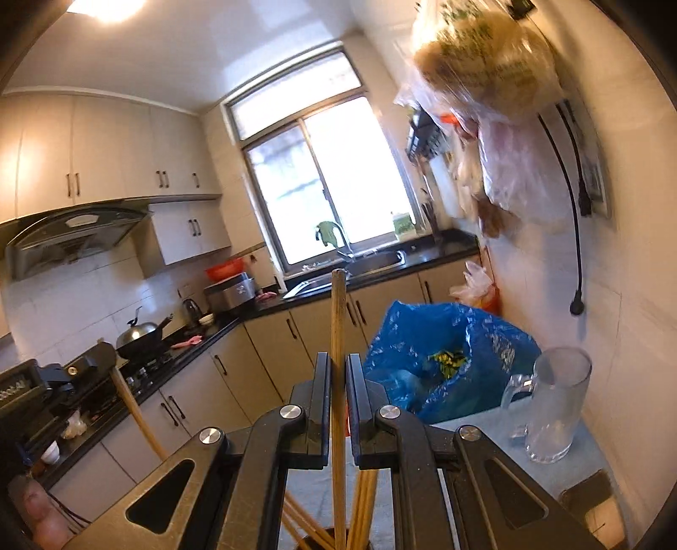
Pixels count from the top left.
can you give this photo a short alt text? a wide-angle view of a home kitchen with pale cabinets, dark counters and a bright window, seen past a two-jawed gripper.
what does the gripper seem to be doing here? picking up or placing a wooden chopstick
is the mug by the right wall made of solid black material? no, it's clear
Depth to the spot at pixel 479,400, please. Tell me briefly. The camera is 17 inches from the spot at pixel 479,400.
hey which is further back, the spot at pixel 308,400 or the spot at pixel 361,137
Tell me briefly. The spot at pixel 361,137, by depth.
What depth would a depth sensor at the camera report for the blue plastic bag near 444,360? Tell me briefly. It's roughly 26 inches from the lens.
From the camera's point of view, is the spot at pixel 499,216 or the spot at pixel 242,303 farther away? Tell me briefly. The spot at pixel 242,303, by depth.
